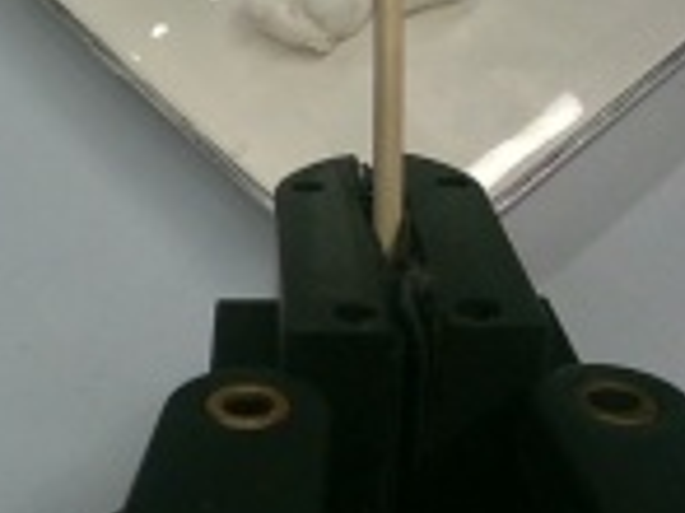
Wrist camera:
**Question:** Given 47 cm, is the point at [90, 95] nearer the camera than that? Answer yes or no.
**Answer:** yes

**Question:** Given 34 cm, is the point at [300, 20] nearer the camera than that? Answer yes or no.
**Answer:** yes

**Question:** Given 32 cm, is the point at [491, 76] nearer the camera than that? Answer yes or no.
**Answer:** yes

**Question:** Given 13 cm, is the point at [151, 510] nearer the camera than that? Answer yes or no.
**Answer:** yes

